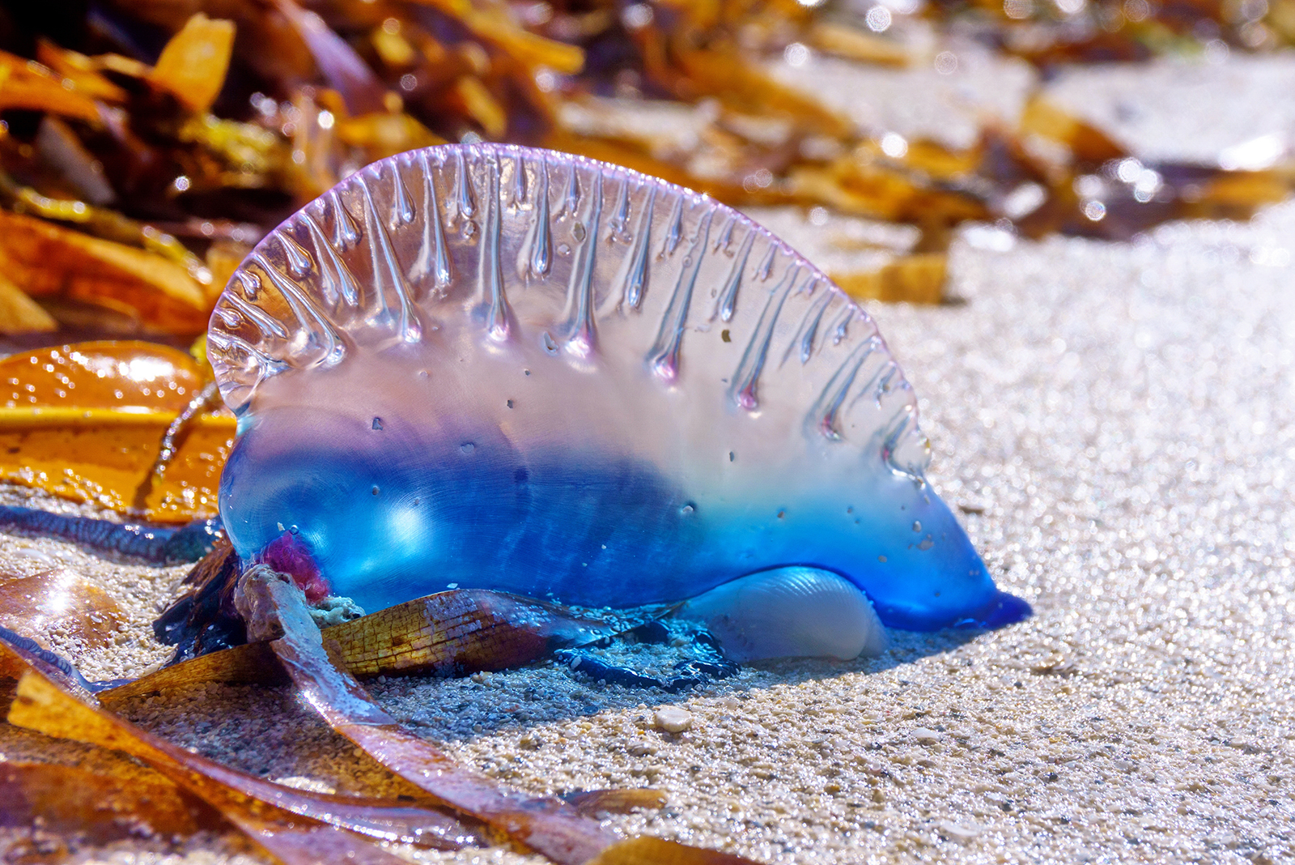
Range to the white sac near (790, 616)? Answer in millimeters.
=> 296 millimeters
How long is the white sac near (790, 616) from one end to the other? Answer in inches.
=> 1.4 inches
